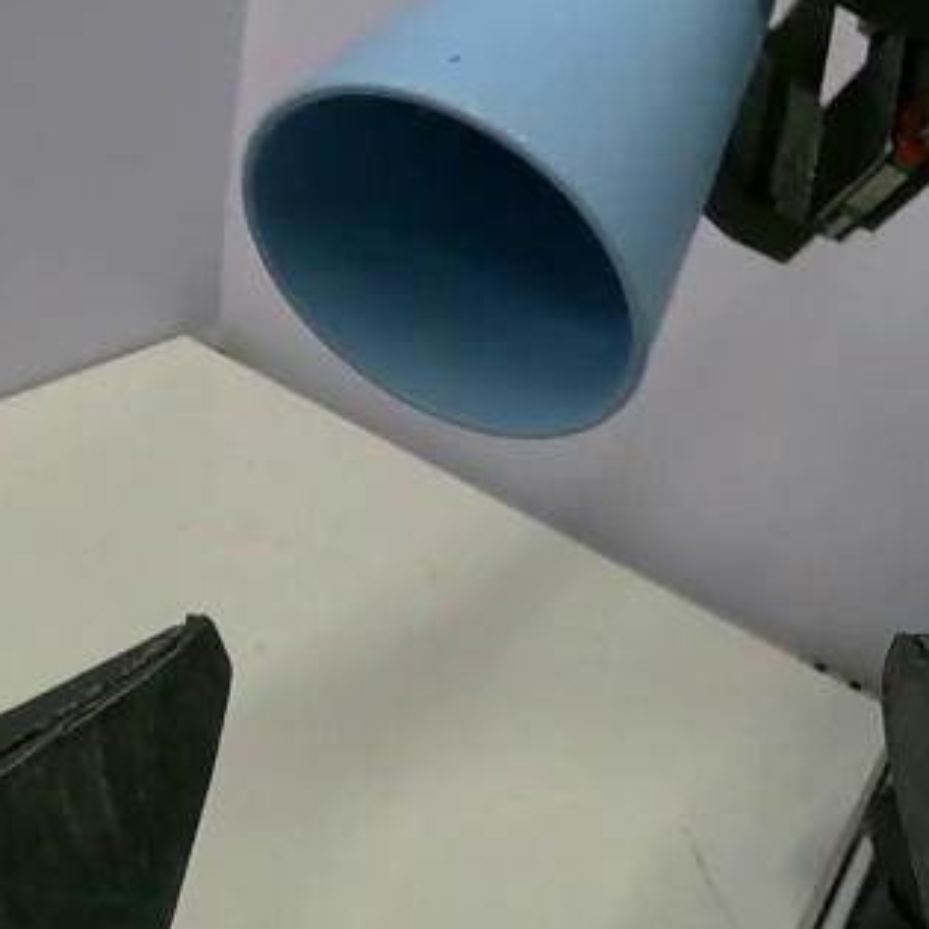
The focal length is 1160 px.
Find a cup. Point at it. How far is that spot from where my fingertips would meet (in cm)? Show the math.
Where the fingertips would meet: at (551, 652), depth ≈ 14.9 cm
Cup: at (499, 128), depth ≈ 19.1 cm
Forward = object depth - fingertip depth = 19.1 - 14.9 = 4.2 cm
Right of the fingertips ≈ -1.0 cm
Down from the fingertips ≈ -8.2 cm
Distance = √(forward² + right² + down²) = √(4.2² + (-1.0)² + (-8.2)²) = 9.3 cm
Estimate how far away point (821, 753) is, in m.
0.799
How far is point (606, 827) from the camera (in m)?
0.691
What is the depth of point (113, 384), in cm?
95.0
